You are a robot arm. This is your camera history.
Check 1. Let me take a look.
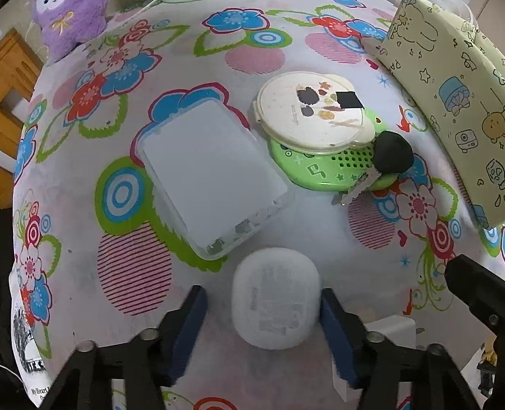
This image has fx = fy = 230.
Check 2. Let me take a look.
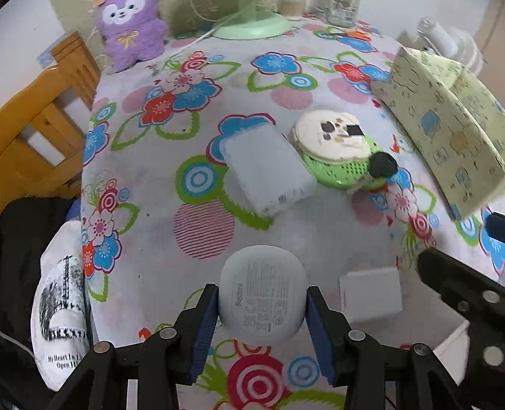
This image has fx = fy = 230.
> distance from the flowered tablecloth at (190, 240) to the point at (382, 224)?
18.3 cm.
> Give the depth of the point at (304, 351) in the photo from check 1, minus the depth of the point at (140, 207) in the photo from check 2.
-11.2 cm.
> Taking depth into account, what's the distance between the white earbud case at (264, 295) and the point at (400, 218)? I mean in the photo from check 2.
17.4 cm.
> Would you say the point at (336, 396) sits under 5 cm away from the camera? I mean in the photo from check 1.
No.
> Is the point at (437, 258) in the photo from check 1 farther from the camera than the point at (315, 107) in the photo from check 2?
No.
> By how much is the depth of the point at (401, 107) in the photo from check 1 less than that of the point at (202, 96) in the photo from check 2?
12.6 cm.
